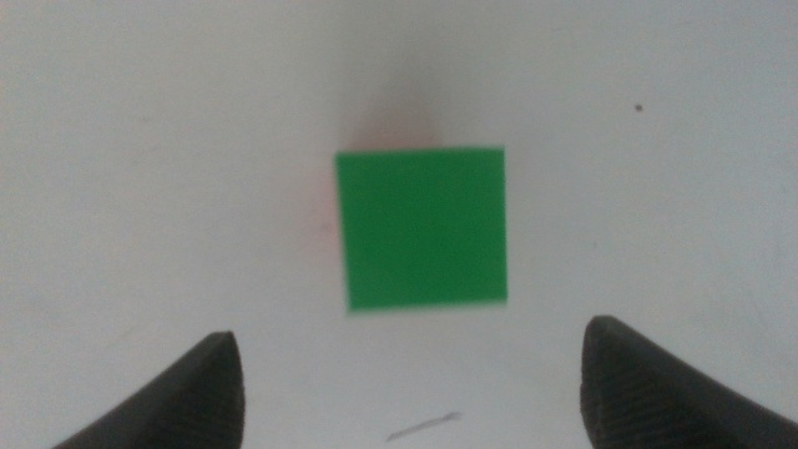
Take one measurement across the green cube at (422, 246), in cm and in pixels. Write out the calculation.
Real span ≈ 4.5 cm
Opposite edges: (419, 149), (425, 305)
Apparent span = √((425 - 419)² + (305 - 149)²) = 156 px
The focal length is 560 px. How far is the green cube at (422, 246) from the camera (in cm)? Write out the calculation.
Depth = focal length · real span / apparent span = 560 · 4.5 / 156 = 16.2 cm
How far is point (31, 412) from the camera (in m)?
0.24
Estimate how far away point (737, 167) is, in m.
0.27
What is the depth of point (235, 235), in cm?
24.7
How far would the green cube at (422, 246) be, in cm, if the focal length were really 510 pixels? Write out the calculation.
Depth = focal length · real span / apparent span = 510 · 4.5 / 156 = 14.7 cm
